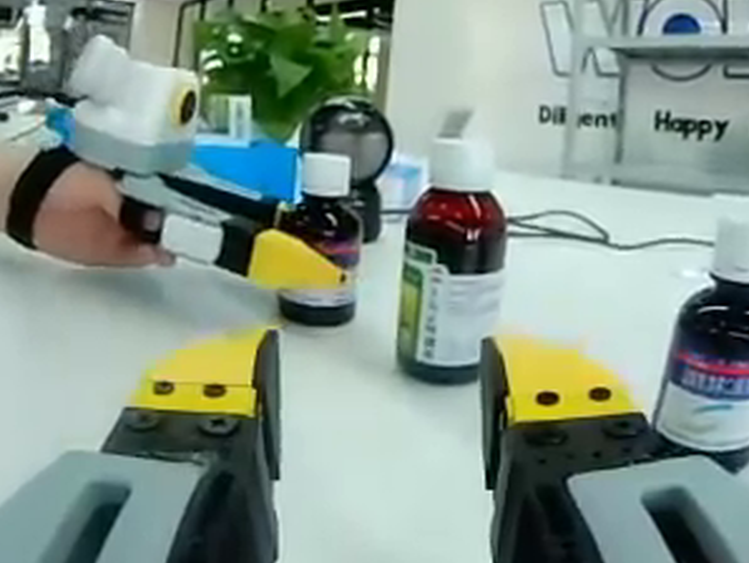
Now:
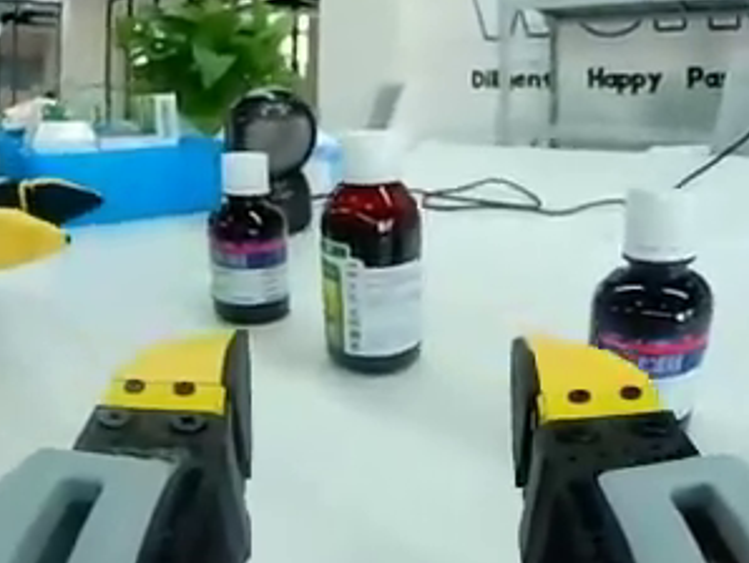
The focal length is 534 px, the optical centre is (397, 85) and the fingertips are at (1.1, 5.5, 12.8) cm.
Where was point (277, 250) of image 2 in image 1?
[351, 254]
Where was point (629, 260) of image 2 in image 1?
[716, 280]
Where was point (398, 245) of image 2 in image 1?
[484, 254]
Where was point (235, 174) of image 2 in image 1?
[315, 174]
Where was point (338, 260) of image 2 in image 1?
[422, 264]
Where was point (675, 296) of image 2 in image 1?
out of view
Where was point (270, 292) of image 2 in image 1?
[338, 296]
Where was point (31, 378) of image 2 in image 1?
[83, 363]
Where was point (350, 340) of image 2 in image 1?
[424, 348]
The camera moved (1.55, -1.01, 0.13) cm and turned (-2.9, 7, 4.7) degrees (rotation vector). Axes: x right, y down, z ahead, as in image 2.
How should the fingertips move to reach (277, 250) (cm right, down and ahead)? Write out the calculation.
Match in image 1: (351, 254)
Lens distortion: too large to triangulate
Depth ≈ 29.1 cm
Right of the camera ≈ -6.9 cm
Down from the camera ≈ 9.4 cm
Offset = (right, down, depth) − fingertips = (-6.9, 9.4, 29.1) − (1.1, 5.5, 12.8) = (-8.0, 3.9, 16.3) cm
Between the fingers? no
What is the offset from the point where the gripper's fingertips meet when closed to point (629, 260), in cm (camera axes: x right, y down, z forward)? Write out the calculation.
Match in image 1: (716, 280)
Lens distortion: too large to triangulate
Depth ≈ 16.8 cm
Right of the camera ≈ 8.1 cm
Down from the camera ≈ 6.1 cm
Offset = (right, down, depth) − fingertips = (8.1, 6.1, 16.8) − (1.1, 5.5, 12.8) = (7.0, 0.6, 4.0) cm
Between the fingers? no
